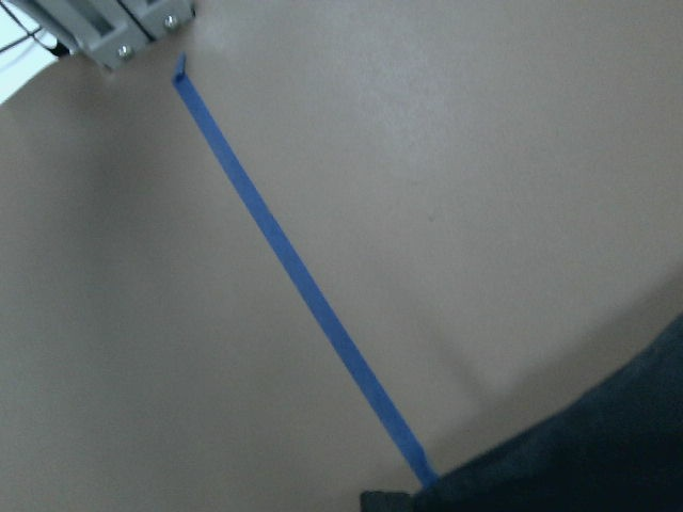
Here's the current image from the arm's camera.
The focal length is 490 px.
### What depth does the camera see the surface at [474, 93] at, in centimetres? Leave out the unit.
26.4

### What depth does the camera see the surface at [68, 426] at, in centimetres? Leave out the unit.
26.2

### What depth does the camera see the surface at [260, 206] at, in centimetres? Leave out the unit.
27.1

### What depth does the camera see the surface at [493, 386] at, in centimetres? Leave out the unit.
23.3

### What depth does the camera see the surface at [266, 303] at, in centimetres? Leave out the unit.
25.9

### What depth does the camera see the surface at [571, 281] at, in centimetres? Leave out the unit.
23.6

